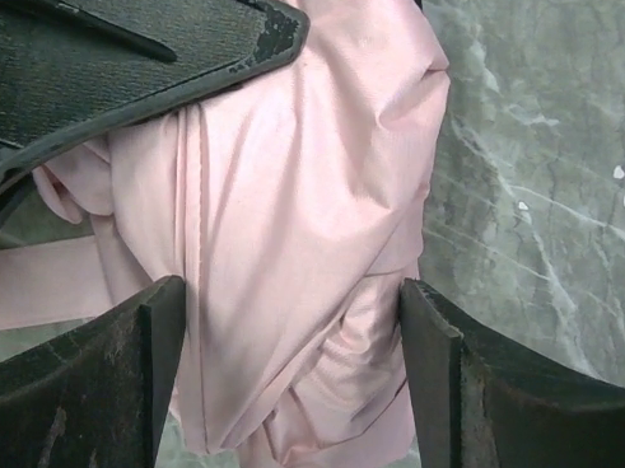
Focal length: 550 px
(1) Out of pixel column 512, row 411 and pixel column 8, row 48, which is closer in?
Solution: Pixel column 512, row 411.
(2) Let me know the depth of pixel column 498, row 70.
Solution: 193 millimetres.
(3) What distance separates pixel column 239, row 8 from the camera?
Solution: 133 millimetres.
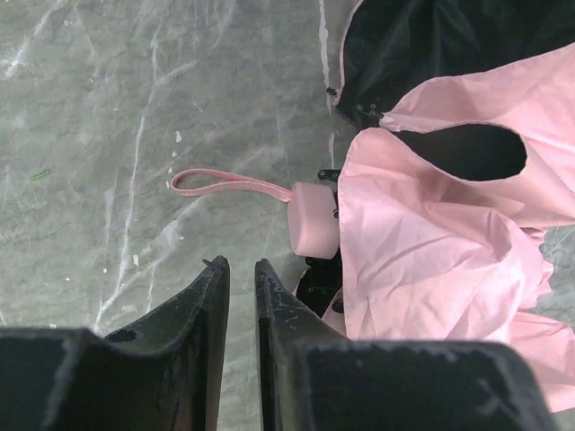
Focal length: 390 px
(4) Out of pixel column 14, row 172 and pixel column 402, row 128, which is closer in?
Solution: Pixel column 402, row 128.
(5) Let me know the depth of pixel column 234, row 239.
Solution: 256 millimetres.
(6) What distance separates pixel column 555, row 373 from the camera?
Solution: 213 millimetres.
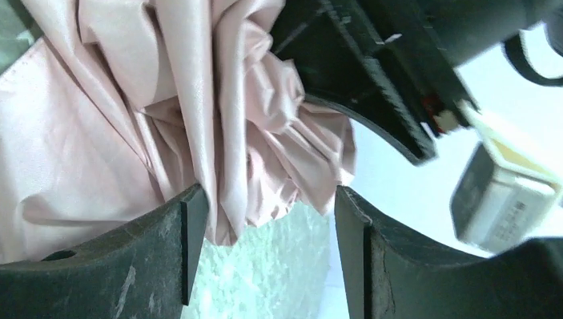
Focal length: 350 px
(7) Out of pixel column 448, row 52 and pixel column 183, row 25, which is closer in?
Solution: Pixel column 183, row 25.
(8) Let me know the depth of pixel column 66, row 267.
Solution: 60 millimetres.
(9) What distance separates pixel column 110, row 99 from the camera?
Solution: 129 millimetres.
